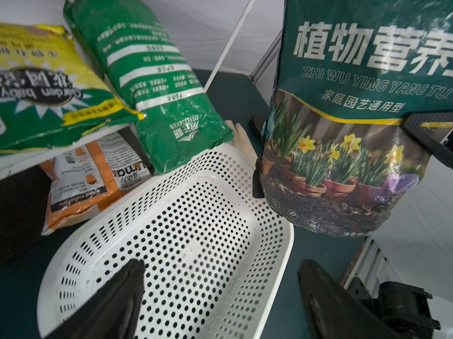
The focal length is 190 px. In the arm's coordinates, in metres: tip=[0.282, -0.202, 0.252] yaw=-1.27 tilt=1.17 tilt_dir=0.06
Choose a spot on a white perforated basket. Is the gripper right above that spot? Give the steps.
White perforated basket: pixel (211, 240)
Going straight down, the gripper lands at: (135, 298)
Gap right in the image ~ 0.116 m
Gap up in the image ~ 0.091 m
Image right, in the arm's axes = (cos(yaw), sin(yaw)) = (cos(-1.27), sin(-1.27)) = (0.296, -0.955)
Image up, in the arm's axes = (-sin(yaw), cos(yaw)) = (0.955, 0.296)
Move = gap right * image right + gap up * image up = 0.116 * (0.296, -0.955) + 0.091 * (0.955, 0.296) = (0.121, -0.084) m
New position = tip + move = (0.282, -0.202) + (0.121, -0.084) = (0.403, -0.286) m
Length of the move = sqrt(0.121**2 + (-0.084)**2) = 0.147 m
Lined up (within 0.02 m)? 0.147 >= 0.02, so no
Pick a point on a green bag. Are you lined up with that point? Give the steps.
Green bag: pixel (117, 28)
Going straight down, the gripper lands at: (135, 298)
Gap right in the image ~ -0.103 m
Gap up in the image ~ 0.194 m
Image right, in the arm's axes = (cos(yaw), sin(yaw)) = (cos(-1.27), sin(-1.27)) = (0.296, -0.955)
Image up, in the arm's axes = (-sin(yaw), cos(yaw)) = (0.955, 0.296)
Move = gap right * image right + gap up * image up = -0.103 * (0.296, -0.955) + 0.194 * (0.955, 0.296) = (0.155, 0.156) m
New position = tip + move = (0.282, -0.202) + (0.155, 0.156) = (0.437, -0.046) m
Length of the move = sqrt(0.155**2 + 0.156**2) = 0.220 m
Lined up (within 0.02 m)? 0.220 >= 0.02, so no
